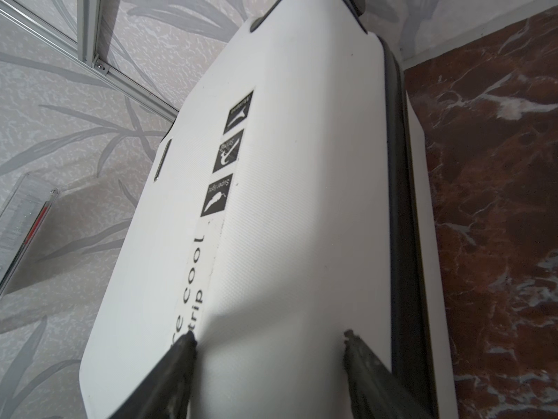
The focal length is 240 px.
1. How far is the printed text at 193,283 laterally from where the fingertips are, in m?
0.034 left
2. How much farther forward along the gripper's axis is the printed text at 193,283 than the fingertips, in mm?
27
